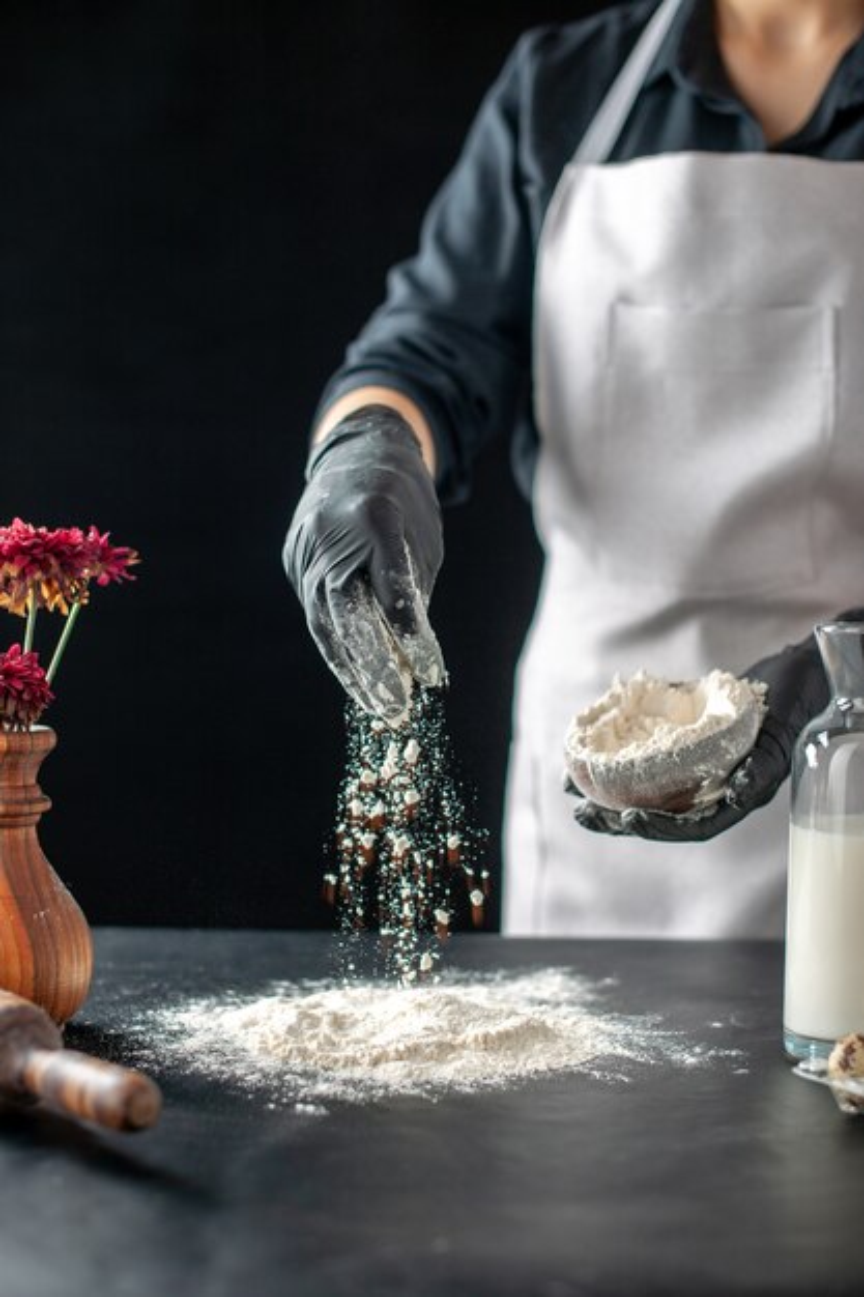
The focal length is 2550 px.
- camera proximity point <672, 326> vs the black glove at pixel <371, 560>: black glove at pixel <371, 560>
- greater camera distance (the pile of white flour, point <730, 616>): point <730, 616>
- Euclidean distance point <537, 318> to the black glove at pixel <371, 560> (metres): 0.51
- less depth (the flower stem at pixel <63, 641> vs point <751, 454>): flower stem at pixel <63, 641>
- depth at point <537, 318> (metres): 1.93
